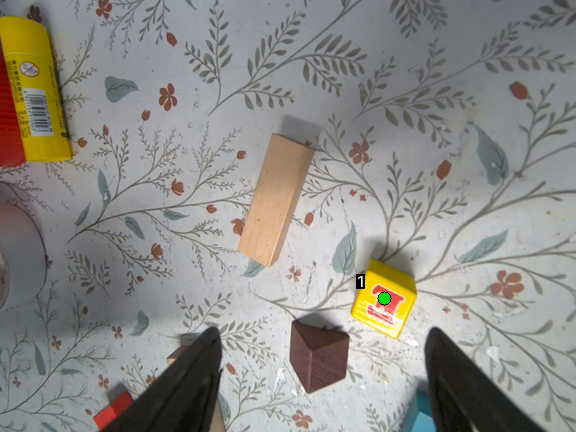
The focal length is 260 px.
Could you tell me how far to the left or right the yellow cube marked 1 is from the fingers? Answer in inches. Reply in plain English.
Maybe 1.4 inches right.
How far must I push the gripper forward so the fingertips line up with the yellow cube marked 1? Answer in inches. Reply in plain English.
1.7 inches or so.
